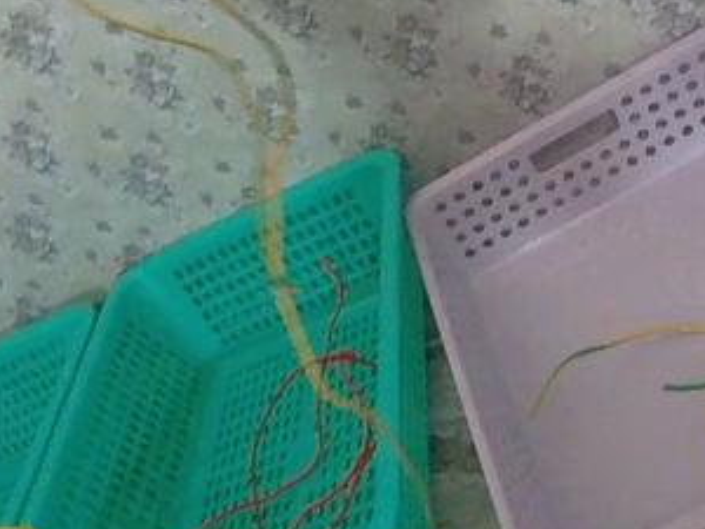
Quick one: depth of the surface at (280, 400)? 27.6 inches
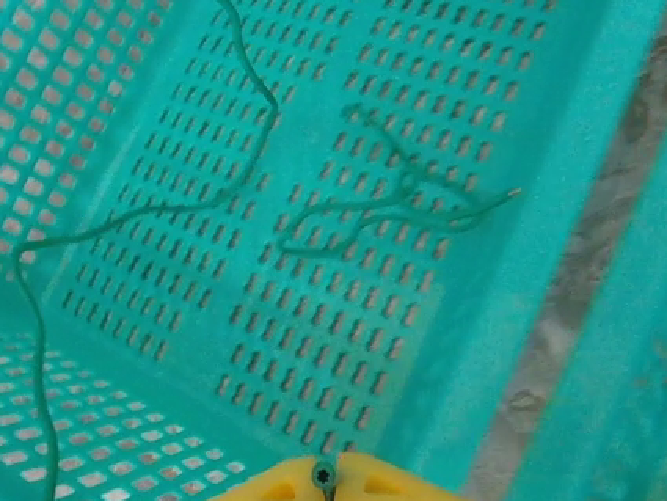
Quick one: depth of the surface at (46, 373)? 10.0 inches
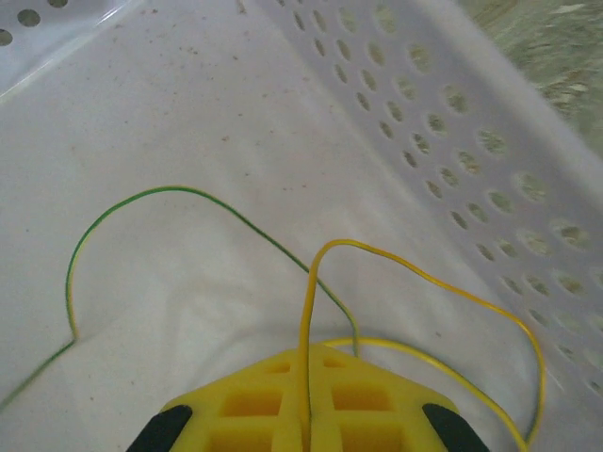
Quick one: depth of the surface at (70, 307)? 6.3 inches
